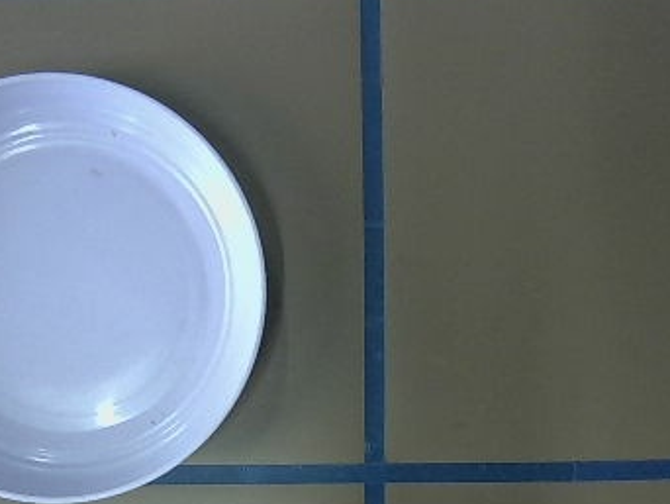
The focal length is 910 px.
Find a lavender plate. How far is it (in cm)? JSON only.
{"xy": [51, 287], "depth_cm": 44.5}
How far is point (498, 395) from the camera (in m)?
0.446
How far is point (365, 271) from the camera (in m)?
0.444
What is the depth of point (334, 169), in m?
0.442
